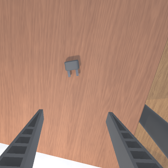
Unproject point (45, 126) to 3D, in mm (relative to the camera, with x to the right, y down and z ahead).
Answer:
(-128, 140, 366)

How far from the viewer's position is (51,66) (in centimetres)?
32.4

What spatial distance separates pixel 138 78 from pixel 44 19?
0.283 m

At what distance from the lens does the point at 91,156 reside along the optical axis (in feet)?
1.257

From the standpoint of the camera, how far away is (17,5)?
0.294m

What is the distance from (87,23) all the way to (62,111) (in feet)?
0.804

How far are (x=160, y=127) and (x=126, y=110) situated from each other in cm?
25.2

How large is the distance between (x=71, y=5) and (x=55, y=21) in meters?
0.051

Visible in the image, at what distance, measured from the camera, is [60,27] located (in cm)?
30.4

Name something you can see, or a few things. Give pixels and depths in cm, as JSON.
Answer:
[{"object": "charger", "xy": [72, 66], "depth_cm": 30.8}]

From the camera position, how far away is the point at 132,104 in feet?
1.121

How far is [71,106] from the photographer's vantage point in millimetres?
348

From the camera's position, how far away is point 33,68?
326 millimetres

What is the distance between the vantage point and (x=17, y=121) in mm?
366

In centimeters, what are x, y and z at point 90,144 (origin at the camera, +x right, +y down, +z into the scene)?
(1.9, 19.4, 37.4)
